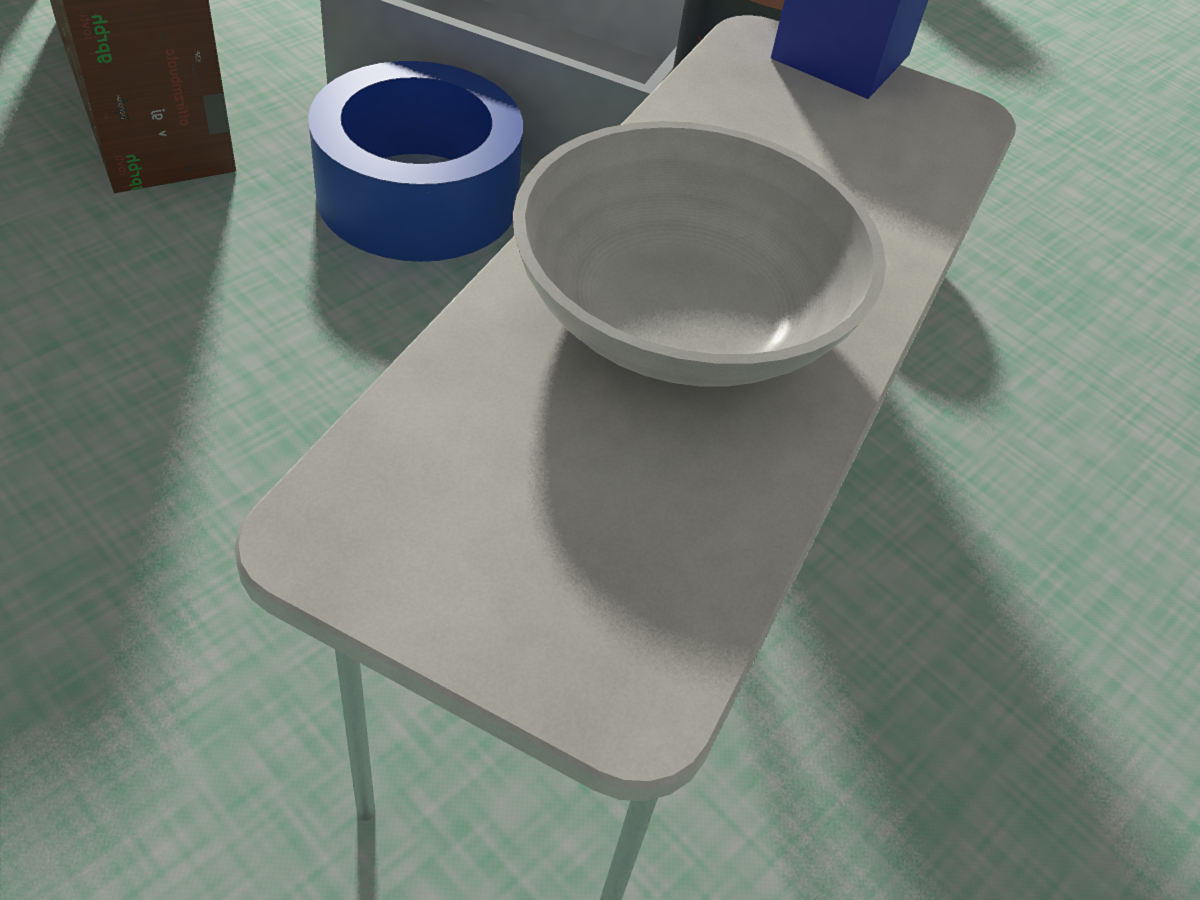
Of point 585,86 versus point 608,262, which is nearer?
point 608,262

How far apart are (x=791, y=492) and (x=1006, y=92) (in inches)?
22.87

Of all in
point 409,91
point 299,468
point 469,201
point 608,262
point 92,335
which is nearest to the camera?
point 299,468

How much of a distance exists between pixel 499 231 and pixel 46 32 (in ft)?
1.038

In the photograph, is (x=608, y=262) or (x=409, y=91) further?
(x=409, y=91)

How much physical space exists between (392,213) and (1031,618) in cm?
34.6

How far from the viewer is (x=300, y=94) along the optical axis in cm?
65.8

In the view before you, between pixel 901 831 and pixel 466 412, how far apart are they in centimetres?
24.1

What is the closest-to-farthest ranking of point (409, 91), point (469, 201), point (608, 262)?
point (608, 262)
point (469, 201)
point (409, 91)

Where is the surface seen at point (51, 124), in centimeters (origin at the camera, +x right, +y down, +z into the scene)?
(-29.8, -17.7, 61.5)

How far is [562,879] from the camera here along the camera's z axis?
38.1 cm

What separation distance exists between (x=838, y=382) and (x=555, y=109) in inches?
14.34

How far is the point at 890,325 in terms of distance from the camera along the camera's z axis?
31.1 centimetres

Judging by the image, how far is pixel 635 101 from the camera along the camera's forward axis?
22.96 inches

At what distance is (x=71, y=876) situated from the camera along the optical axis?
365 mm

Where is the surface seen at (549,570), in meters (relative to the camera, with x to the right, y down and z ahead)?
(-0.011, 0.026, 0.247)

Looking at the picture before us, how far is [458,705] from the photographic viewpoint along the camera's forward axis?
226 mm

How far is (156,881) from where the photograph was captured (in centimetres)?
36.7

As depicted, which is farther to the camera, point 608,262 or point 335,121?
point 335,121

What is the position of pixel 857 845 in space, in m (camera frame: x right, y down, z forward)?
(0.091, 0.140, 0.400)

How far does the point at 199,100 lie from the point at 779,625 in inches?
15.07

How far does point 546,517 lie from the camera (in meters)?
0.256

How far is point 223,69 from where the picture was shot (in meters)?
0.666
